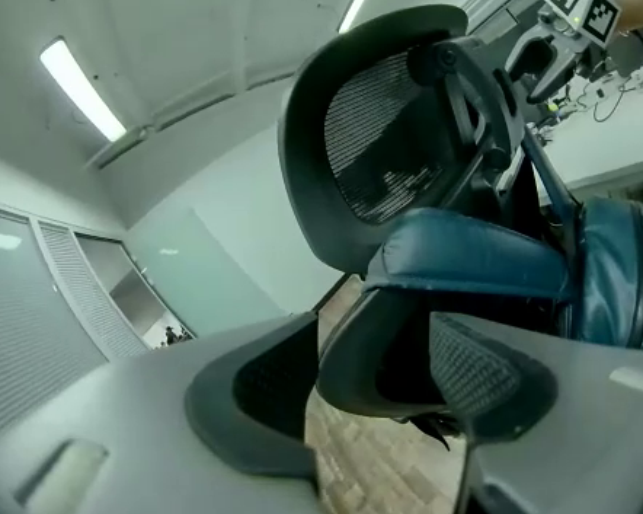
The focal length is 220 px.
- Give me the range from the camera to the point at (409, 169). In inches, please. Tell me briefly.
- The depth of the point at (409, 169) is 7 in.
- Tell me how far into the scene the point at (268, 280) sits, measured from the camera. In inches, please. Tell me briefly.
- Seen from the camera, the point at (268, 280) lies at a depth of 114 in.
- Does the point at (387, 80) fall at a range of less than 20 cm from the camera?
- yes
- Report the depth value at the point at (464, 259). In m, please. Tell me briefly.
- From the viewpoint of this photo, the point at (464, 259) is 0.13 m away.
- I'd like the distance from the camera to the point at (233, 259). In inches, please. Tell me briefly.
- From the viewpoint of this photo, the point at (233, 259) is 109 in away.
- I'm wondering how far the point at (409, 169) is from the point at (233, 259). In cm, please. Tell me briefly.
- Measured point to point, the point at (233, 259) and the point at (409, 169) are 284 cm apart.
